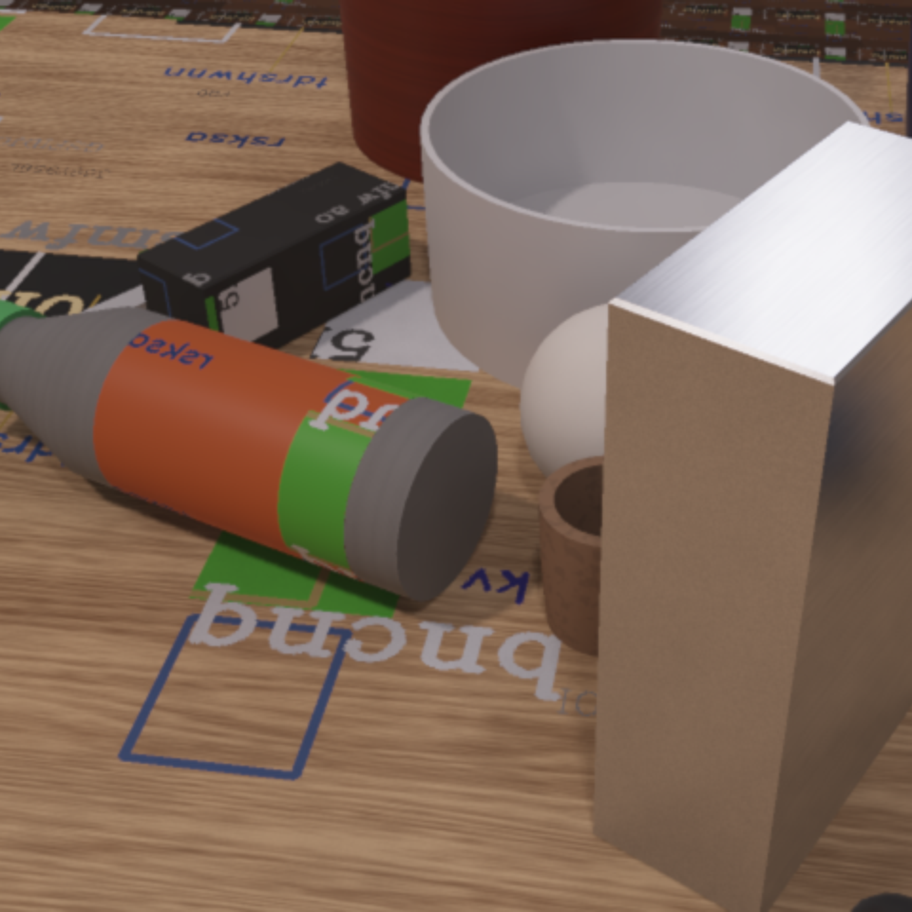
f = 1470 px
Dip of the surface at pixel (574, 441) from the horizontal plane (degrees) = 77
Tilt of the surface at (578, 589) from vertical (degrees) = 2
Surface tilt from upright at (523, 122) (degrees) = 1
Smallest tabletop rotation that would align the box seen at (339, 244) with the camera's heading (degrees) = 45
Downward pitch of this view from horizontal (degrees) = 37
